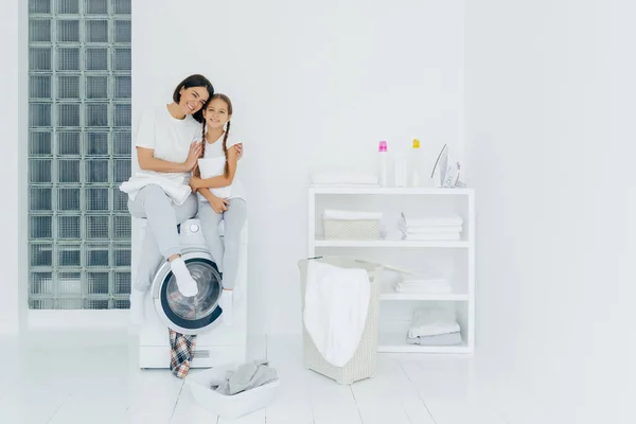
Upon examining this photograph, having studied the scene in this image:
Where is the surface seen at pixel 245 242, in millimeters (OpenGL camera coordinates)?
(-318, -132, -2842)

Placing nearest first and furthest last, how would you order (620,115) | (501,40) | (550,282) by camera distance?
(620,115) < (550,282) < (501,40)

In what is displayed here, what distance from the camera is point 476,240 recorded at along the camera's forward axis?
3307 mm

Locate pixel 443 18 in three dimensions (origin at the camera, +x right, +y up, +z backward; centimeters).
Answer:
(68, 104, -350)

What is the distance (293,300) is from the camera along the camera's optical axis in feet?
11.5

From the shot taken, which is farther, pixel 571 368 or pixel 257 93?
pixel 257 93

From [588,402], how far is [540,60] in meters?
1.23

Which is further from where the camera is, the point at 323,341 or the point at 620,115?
the point at 323,341

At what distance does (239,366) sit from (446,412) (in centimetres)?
79

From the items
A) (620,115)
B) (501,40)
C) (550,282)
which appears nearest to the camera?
(620,115)

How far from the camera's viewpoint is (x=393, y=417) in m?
2.23

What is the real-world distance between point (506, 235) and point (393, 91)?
1.10m

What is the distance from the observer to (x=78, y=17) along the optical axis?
3.53m

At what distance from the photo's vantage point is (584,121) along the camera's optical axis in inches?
80.7

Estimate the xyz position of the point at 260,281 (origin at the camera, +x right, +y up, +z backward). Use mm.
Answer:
(-312, -375, -3502)

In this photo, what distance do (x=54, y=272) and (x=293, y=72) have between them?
5.62 ft

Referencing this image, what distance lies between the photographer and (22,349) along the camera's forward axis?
3.14 metres

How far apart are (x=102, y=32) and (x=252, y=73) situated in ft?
2.87

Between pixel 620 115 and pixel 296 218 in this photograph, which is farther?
pixel 296 218

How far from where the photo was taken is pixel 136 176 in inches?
109

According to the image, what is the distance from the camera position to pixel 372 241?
3.16 m

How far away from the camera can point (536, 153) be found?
244 cm

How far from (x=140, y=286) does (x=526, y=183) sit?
5.33ft
